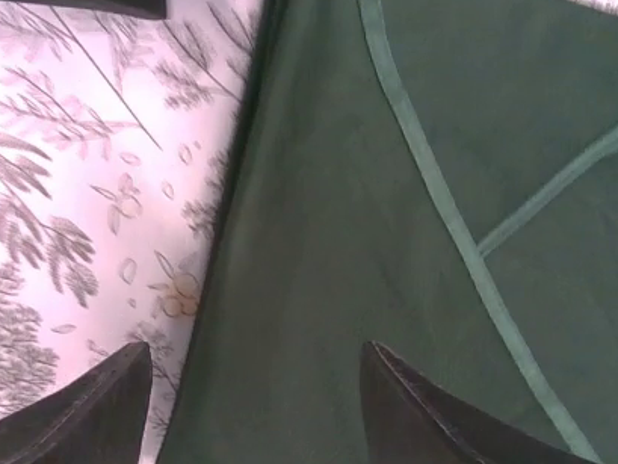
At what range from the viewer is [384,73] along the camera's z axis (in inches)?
9.93

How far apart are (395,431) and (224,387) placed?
128 mm

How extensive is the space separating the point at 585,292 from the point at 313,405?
13.6 cm

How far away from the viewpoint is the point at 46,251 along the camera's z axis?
0.21 meters

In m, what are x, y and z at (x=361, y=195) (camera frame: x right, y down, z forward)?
(0.021, -0.014, 0.247)

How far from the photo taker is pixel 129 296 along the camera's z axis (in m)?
0.22

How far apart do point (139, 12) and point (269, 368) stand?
0.445 ft

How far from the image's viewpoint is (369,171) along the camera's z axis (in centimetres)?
24.9

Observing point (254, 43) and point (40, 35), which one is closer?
point (40, 35)

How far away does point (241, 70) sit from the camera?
0.23m

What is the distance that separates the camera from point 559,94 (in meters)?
0.28

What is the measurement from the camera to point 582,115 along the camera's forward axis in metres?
0.28

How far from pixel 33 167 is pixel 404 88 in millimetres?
150

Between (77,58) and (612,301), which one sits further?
(612,301)

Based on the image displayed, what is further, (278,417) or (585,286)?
(585,286)

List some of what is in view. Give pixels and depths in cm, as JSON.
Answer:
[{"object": "napkin", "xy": [455, 213], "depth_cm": 25.9}]

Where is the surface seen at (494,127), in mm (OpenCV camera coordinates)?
(79, -44, 265)

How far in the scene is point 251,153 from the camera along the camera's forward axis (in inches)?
9.23
